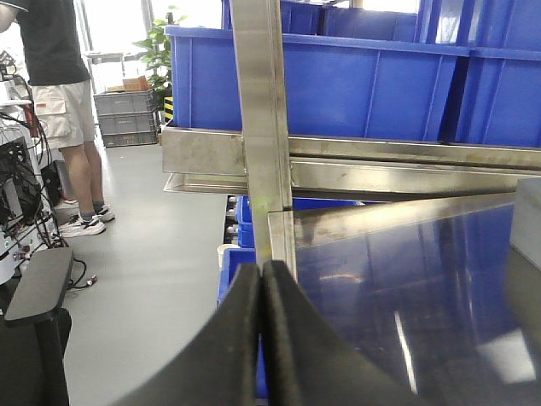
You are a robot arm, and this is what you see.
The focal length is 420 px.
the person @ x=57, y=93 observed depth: 207 centimeters
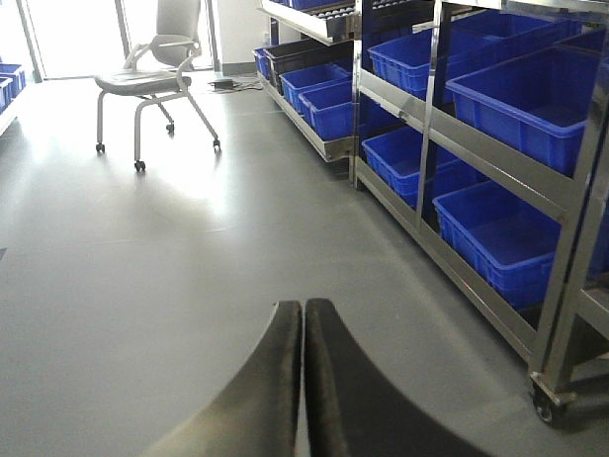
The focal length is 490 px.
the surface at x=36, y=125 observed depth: 345 centimeters
